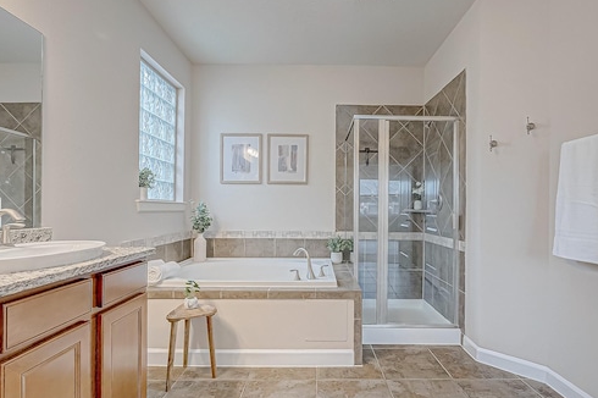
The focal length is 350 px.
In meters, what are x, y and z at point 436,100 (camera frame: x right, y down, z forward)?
(1.40, -0.99, 3.50)

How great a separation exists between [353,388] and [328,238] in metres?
1.82

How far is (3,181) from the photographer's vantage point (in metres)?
1.60

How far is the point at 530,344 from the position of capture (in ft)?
7.52

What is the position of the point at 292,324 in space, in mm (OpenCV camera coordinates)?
(-42, 891, 2497)

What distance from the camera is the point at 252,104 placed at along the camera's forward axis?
3908 mm

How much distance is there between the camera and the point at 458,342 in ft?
9.26

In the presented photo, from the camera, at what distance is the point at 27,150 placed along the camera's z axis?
5.68ft

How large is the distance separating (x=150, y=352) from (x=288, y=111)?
8.62 ft

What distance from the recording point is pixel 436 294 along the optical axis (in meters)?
3.16

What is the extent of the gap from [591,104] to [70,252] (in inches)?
104

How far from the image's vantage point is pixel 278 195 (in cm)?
391

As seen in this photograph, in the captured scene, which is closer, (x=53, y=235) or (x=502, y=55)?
(x=53, y=235)

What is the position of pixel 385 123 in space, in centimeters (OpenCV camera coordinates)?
(75, -65, 303)

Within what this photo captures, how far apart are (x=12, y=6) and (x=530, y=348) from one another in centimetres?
348

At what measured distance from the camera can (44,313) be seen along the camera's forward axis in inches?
45.9

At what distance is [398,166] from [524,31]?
4.37 feet

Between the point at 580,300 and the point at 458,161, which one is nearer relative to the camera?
the point at 580,300

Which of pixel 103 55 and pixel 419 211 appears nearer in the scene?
pixel 103 55

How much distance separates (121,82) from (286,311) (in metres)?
1.97

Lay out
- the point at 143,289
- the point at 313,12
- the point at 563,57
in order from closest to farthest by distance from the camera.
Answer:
the point at 143,289 → the point at 563,57 → the point at 313,12

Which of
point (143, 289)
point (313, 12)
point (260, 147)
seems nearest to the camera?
point (143, 289)

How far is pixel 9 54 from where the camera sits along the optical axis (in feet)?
5.45
